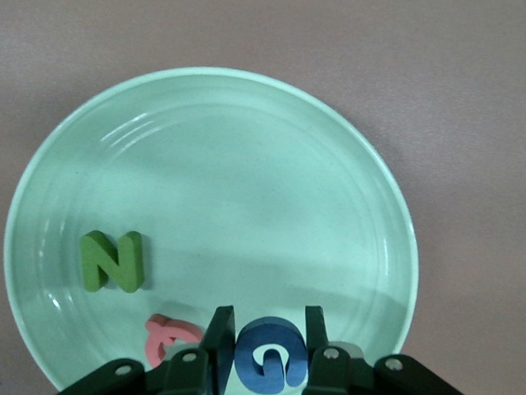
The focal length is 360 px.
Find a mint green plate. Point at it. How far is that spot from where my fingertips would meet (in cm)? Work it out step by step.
Where the fingertips would meet: at (268, 325), depth ≈ 16.4 cm
Mint green plate: at (268, 211), depth ≈ 18.8 cm
Forward = object depth - fingertip depth = 18.8 - 16.4 = 2.4 cm
Right of the fingertips ≈ -0.2 cm
Down from the fingertips ≈ -5.1 cm
Distance = √(forward² + right² + down²) = √(2.4² + (-0.2)² + (-5.1)²) = 5.6 cm
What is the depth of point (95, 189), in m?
0.18
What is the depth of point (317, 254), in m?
0.19
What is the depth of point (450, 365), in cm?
20.7
